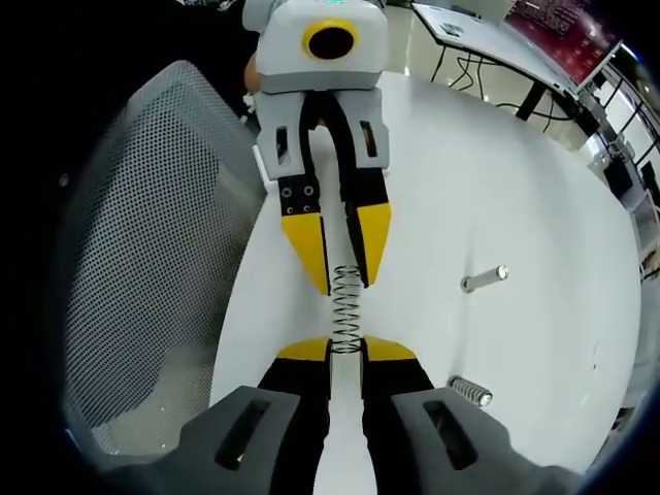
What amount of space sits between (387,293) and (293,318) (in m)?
0.085

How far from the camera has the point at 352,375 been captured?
0.525ft

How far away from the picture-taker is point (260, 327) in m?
0.176

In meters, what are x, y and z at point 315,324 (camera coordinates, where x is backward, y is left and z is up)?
(-0.177, 0.020, -0.071)

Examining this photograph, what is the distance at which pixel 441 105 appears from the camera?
0.915 ft

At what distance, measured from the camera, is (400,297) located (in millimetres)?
183

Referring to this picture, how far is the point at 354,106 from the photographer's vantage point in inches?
4.73

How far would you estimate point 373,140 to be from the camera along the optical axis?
123 millimetres

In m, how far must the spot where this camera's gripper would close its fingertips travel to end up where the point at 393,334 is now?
0.066

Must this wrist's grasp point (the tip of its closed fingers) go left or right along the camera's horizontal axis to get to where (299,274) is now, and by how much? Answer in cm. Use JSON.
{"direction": "left", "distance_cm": 3.9}

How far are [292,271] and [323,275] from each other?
83 millimetres

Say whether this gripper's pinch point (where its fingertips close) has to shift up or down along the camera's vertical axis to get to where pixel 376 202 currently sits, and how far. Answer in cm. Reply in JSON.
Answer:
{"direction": "up", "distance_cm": 8.4}

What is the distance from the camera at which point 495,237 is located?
0.199 m

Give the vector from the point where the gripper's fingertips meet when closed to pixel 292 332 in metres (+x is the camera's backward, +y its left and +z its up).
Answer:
(-0.049, 0.044, -0.017)

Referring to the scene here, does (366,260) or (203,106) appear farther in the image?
(203,106)

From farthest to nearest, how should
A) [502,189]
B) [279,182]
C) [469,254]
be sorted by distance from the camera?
1. [502,189]
2. [469,254]
3. [279,182]

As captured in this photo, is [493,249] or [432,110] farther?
[432,110]

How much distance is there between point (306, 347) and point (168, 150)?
192 mm

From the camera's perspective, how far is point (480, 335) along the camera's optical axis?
0.166 metres

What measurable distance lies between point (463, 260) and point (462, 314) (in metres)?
0.053

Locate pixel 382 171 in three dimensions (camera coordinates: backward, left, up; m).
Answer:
(-0.124, -0.026, 0.042)

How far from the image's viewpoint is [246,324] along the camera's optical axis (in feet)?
0.582

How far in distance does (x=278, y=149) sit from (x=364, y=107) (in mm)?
61

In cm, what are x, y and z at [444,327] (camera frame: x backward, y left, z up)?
(-17.1, -9.7, -7.9)

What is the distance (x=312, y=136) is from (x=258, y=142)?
0.518ft

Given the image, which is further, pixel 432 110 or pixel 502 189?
pixel 432 110

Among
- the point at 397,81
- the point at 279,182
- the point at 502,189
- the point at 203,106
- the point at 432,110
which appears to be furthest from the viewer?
the point at 397,81
